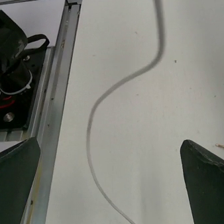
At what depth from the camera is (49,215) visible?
36.3cm

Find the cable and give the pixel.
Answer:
(125,79)

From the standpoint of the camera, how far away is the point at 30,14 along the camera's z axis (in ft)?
2.15

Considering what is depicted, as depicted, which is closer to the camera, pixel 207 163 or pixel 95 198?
pixel 207 163

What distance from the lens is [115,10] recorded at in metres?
0.61

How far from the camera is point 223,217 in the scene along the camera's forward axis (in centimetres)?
8.8

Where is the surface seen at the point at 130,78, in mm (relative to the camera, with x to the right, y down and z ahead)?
(35, -62, 484)

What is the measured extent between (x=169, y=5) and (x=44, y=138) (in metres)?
0.40

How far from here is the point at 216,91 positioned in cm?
43.5

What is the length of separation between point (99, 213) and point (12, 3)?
60.5 centimetres

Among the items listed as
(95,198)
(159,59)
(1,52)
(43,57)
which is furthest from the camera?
(43,57)

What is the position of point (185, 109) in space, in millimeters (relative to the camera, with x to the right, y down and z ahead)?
(122, -5, 425)

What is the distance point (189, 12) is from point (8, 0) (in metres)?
0.47

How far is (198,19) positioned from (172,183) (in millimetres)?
364

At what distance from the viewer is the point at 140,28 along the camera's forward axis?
56.1 centimetres

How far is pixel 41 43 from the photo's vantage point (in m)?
0.59

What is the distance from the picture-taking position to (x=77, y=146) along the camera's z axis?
42.0 centimetres
